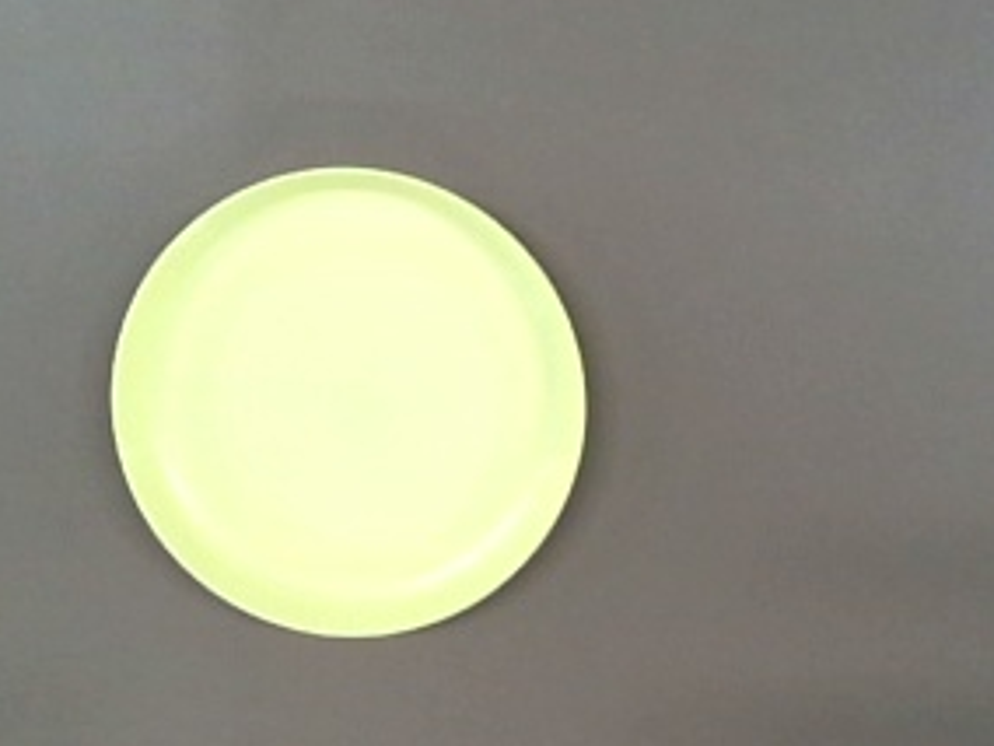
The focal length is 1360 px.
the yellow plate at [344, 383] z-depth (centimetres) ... 54.1
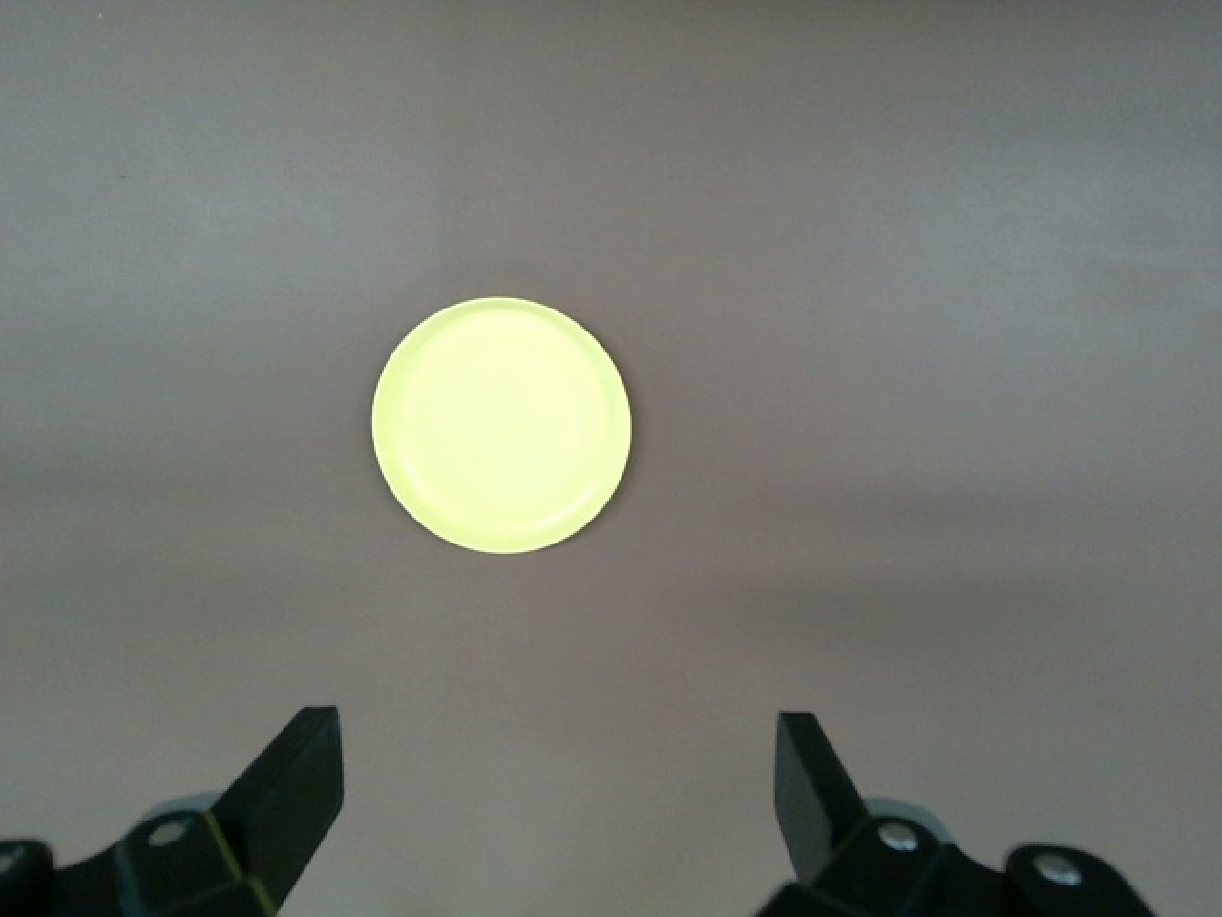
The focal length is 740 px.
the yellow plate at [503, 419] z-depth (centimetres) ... 54.1
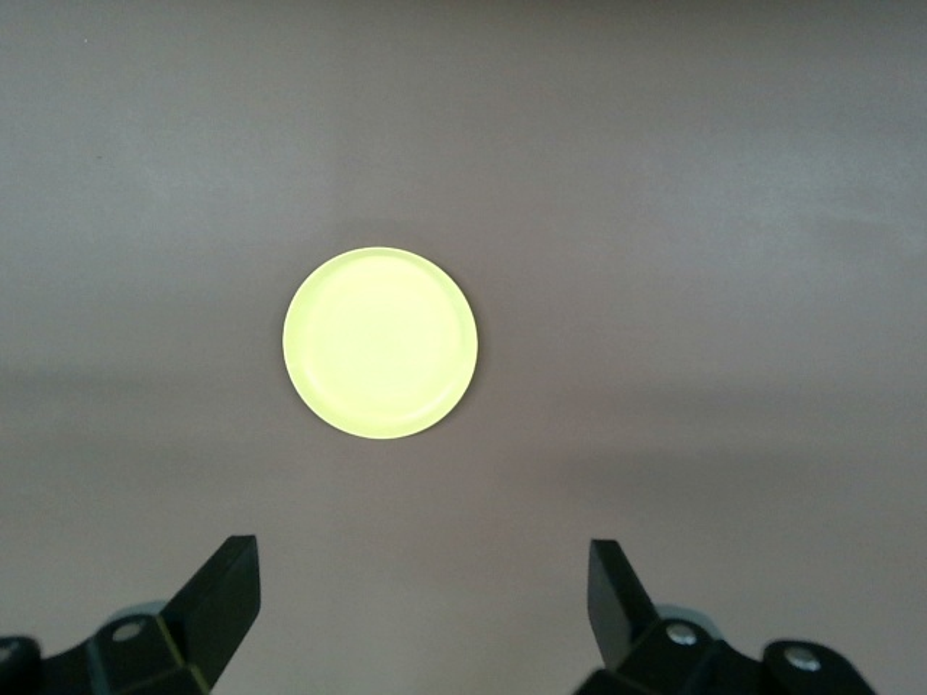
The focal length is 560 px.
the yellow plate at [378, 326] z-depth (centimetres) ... 54.5
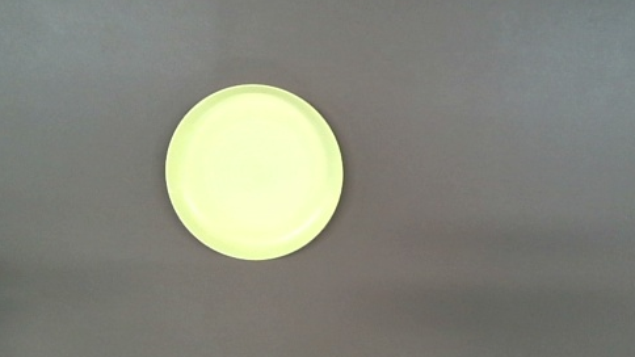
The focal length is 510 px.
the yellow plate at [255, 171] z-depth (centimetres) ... 54.2
